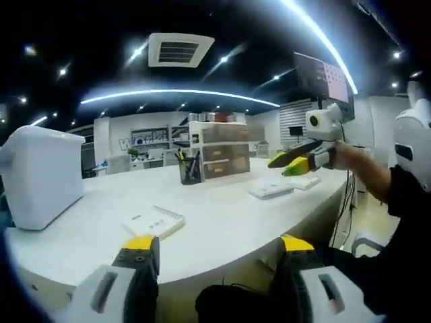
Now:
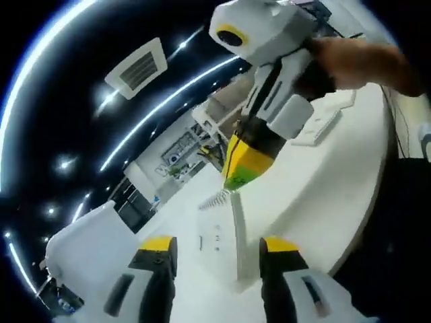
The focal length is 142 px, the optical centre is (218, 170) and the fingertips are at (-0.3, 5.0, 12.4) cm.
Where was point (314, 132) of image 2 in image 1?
[265, 191]
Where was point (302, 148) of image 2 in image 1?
[252, 196]
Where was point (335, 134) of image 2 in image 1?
[279, 200]
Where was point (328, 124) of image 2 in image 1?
[278, 192]
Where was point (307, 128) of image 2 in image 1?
[263, 186]
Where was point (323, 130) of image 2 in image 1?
[271, 193]
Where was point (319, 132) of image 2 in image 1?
[268, 192]
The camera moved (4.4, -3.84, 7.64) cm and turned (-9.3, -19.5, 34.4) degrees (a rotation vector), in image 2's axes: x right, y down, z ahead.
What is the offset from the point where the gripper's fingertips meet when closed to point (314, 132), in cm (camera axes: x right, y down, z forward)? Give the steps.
In image 1: (265, 191)
Lens distortion: too large to triangulate
Depth ≈ 21.0 cm
Right of the camera ≈ 17.7 cm
Down from the camera ≈ -7.1 cm
Offset = (right, down, depth) - fingertips = (17.7, -7.1, 21.0) - (-0.3, 5.0, 12.4) = (18.0, -12.1, 8.6) cm
Between the fingers? no
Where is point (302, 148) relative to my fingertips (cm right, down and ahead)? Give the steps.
In image 1: (252, 196)
Lens distortion: too large to triangulate
Depth ≈ 23.2 cm
Right of the camera ≈ 15.9 cm
Down from the camera ≈ -4.3 cm
Offset = (right, down, depth) - fingertips = (15.9, -4.3, 23.2) - (-0.3, 5.0, 12.4) = (16.2, -9.3, 10.8) cm
Between the fingers? no
